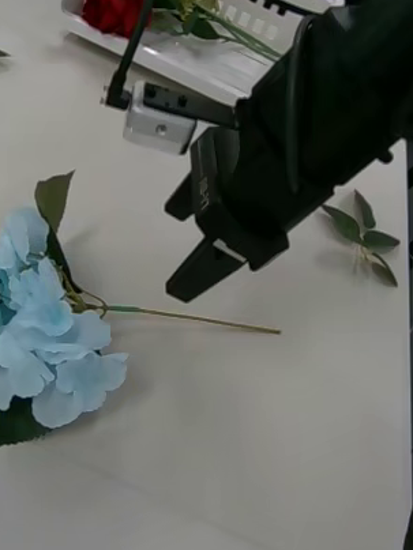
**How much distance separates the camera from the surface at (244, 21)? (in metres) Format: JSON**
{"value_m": 0.861}

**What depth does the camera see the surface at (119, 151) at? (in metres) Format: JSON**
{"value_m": 0.603}

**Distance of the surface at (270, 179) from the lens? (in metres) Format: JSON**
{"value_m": 0.325}

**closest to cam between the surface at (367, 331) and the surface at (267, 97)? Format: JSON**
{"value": "surface at (267, 97)"}

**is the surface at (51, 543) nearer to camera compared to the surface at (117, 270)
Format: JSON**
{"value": true}

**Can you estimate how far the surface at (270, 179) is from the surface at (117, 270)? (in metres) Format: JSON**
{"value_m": 0.220}

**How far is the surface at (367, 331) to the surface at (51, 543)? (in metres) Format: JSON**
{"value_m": 0.362}

